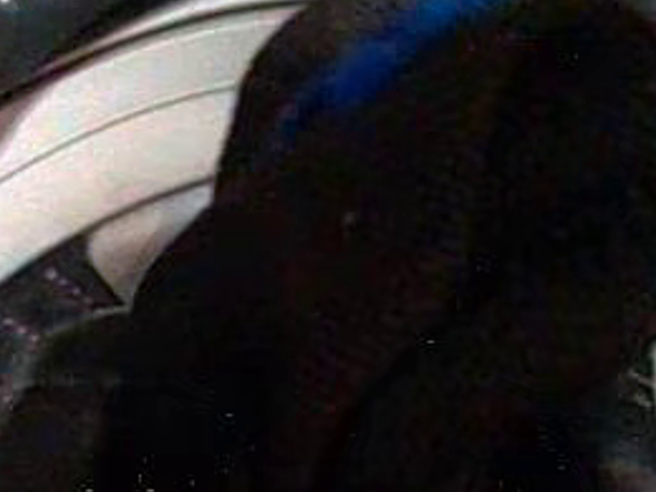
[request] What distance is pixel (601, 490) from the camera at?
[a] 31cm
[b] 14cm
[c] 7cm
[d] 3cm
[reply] c
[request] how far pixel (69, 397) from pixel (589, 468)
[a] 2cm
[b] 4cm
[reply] b
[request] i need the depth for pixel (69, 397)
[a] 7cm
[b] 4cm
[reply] a
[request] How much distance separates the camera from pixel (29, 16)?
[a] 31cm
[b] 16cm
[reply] a
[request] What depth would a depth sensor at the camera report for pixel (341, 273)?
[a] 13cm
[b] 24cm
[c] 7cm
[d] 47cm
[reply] c
